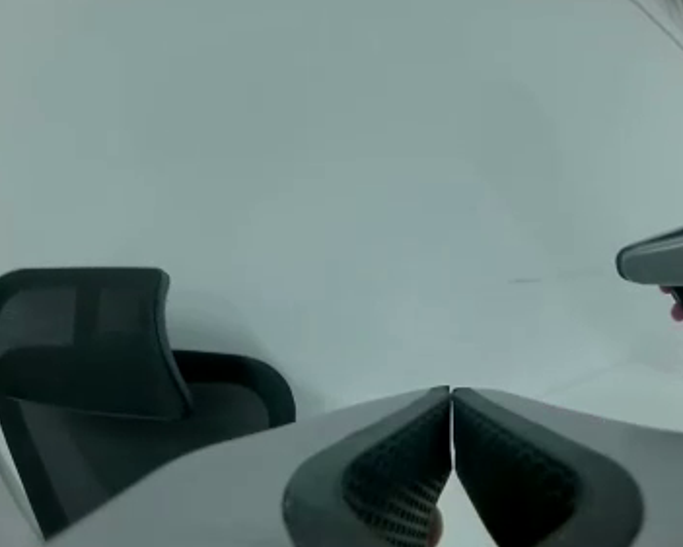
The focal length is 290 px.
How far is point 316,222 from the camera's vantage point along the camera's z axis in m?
0.508

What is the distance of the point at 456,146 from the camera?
510mm

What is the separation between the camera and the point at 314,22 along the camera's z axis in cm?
45.5

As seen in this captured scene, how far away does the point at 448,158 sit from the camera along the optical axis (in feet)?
1.681

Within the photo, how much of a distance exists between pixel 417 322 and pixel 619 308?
0.663 meters

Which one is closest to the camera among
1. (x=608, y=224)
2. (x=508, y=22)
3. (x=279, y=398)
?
(x=279, y=398)

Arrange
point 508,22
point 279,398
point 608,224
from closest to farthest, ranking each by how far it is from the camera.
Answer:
point 279,398 → point 508,22 → point 608,224

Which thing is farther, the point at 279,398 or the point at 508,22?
the point at 508,22

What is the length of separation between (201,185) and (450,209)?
0.440m

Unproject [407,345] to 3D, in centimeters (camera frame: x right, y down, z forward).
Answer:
(12.0, 14.0, 55.2)

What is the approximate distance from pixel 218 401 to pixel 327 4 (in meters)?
0.687

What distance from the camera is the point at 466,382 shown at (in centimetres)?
57.4

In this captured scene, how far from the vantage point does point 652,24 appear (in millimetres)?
500

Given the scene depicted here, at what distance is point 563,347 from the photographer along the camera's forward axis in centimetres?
59.5

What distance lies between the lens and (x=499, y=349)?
0.574 meters

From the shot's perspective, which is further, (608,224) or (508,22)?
(608,224)

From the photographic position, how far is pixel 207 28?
44.1 cm

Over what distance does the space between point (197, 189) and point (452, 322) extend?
51.4 centimetres

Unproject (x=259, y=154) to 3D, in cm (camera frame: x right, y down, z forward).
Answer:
(-14.3, -19.1, 48.4)

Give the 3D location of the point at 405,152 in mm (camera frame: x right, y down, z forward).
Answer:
(108, -222, 504)

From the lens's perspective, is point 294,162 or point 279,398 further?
point 294,162

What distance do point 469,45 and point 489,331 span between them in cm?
63.8

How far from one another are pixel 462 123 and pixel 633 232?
671mm
